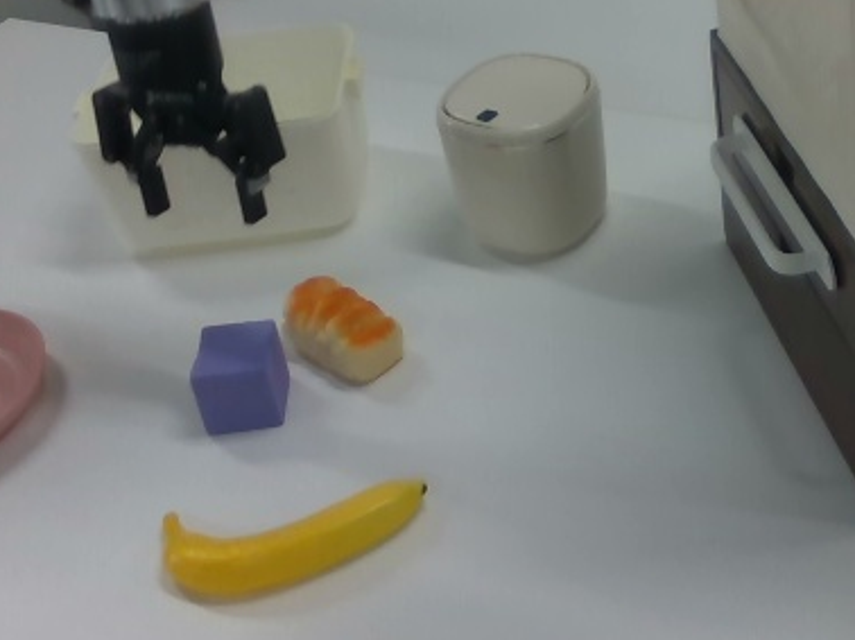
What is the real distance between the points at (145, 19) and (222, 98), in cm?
7.7
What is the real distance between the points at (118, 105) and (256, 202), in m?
0.132
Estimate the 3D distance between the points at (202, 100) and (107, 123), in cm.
9.6
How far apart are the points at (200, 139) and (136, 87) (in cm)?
5.8
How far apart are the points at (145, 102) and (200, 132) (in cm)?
5.3
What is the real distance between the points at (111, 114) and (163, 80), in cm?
8.6
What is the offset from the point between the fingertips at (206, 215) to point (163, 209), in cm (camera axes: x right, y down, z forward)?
-3.8, -0.5, 2.0
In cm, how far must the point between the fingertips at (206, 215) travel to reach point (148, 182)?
5.2
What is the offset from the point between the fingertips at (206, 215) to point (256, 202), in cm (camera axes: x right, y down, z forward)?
4.6, -1.1, -3.6
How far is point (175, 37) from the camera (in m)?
0.962
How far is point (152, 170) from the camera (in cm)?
105.4
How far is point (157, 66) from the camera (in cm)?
96.4
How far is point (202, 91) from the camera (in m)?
0.987
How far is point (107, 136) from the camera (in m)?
1.040
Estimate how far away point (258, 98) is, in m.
0.988
